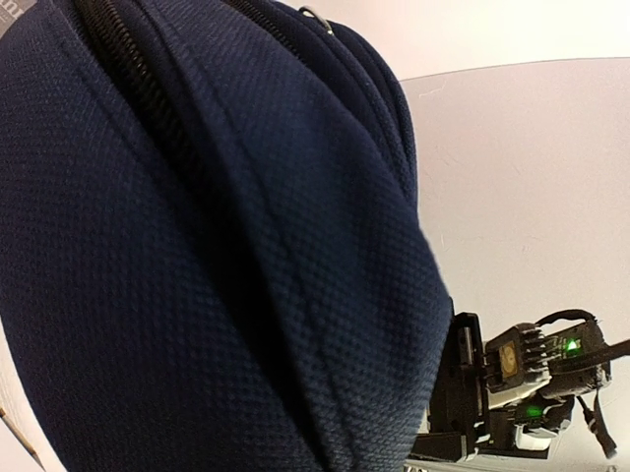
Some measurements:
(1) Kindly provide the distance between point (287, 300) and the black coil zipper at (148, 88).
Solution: 5.1 cm
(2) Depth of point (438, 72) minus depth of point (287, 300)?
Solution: 64.9 cm
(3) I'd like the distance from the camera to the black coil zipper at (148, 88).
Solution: 6.0 cm
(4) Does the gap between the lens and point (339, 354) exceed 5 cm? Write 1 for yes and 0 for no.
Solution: 1
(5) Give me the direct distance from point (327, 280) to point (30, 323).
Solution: 6.2 cm
